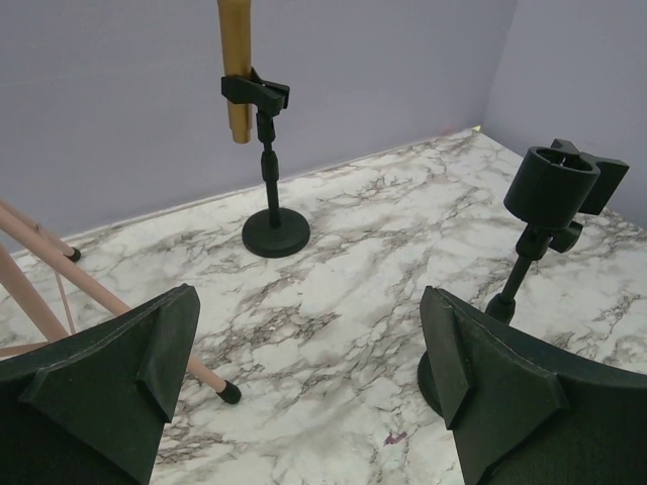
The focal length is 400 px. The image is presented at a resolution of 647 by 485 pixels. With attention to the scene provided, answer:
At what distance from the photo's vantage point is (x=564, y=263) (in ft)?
2.006

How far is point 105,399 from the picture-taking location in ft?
0.290

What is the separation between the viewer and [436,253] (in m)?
0.625

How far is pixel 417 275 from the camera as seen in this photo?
1.932 feet

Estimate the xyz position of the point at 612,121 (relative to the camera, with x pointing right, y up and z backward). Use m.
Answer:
(0.511, 0.225, -0.701)

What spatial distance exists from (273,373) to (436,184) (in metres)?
0.485

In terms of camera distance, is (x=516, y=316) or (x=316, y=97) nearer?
(x=516, y=316)

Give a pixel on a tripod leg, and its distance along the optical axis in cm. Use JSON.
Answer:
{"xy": [102, 294], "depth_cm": 35.1}

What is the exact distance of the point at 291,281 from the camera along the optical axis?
57.7 centimetres

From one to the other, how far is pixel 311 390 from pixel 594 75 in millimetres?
732

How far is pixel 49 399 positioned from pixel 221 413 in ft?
1.313

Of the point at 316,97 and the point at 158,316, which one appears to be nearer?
the point at 158,316

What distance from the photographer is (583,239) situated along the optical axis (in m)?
0.652

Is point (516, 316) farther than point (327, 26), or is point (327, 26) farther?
point (327, 26)

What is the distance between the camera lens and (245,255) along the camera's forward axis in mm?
615

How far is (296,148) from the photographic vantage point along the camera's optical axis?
2.466 ft

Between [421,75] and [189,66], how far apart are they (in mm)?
447

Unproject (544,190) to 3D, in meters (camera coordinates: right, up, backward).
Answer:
(0.134, 0.035, -0.242)
